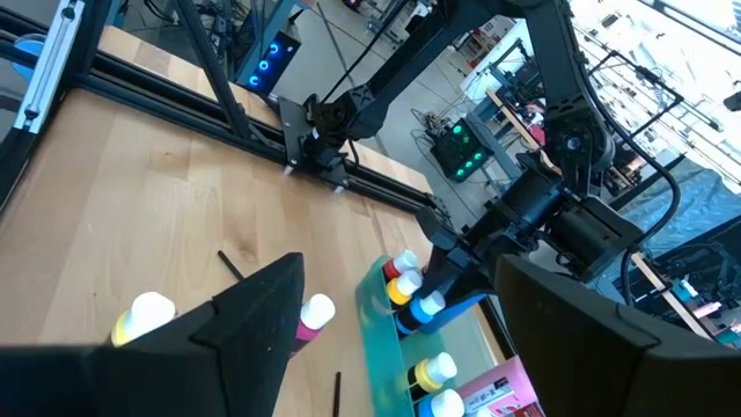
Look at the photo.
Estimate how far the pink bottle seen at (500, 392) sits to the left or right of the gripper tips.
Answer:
Should be 14.0 cm right.
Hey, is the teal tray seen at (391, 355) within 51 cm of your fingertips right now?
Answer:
Yep.
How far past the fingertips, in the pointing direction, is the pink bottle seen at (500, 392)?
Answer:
23.0 cm more.
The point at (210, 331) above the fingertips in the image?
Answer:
Nope.
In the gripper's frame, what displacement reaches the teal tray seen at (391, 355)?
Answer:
It's 1.6 cm right, 26.0 cm down and 25.1 cm forward in the gripper's frame.
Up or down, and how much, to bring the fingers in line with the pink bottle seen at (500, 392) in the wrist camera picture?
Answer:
Shift 29.4 cm down to line up.
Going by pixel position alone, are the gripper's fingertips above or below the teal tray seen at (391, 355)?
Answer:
In the photo, the gripper's fingertips are above the teal tray seen at (391, 355).
